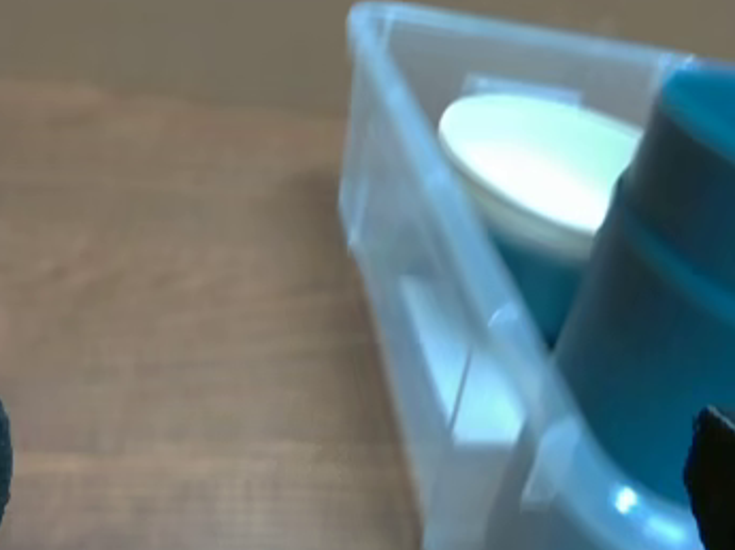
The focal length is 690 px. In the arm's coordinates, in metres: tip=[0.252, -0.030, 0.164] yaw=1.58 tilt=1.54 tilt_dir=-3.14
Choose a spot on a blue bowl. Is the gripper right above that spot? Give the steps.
Blue bowl: pixel (672, 350)
Going straight down, the gripper lands: below the image
Offset right in the image ≈ 0.084 m
Offset up in the image ≈ 0.059 m
Image right, in the arm's axes = (cos(yaw), sin(yaw)) = (cos(1.58), sin(1.58)) = (-0.009, 1.000)
Image up, in the arm's axes = (-sin(yaw), cos(yaw)) = (-1.000, -0.009)
Move = offset right × image right + offset up × image up = 0.084 × (-0.009, 1.000) + 0.059 × (-1.000, -0.009) = (-0.060, 0.083) m
Goal = tip + move = (0.252, -0.030) + (-0.060, 0.083) = (0.192, 0.053) m
Length of the move = √((-0.060)² + 0.083²) = 0.102 m
Lined up (within 0.02 m)? 0.102 ≥ 0.02, so no
